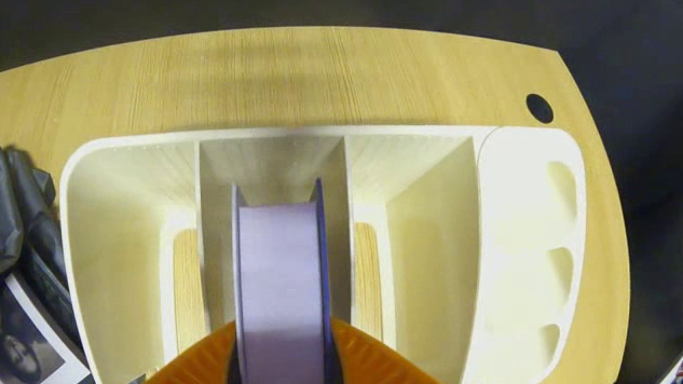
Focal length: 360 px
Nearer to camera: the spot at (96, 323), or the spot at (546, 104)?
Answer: the spot at (96, 323)
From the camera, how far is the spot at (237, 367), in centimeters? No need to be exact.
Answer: roughly 10 centimetres
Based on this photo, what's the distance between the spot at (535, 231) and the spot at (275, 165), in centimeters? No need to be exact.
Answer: roughly 17 centimetres
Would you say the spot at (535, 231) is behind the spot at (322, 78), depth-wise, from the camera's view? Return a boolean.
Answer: false
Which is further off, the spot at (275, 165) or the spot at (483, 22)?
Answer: the spot at (483, 22)
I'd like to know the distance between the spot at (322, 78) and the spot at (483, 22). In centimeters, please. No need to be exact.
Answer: roughly 27 centimetres
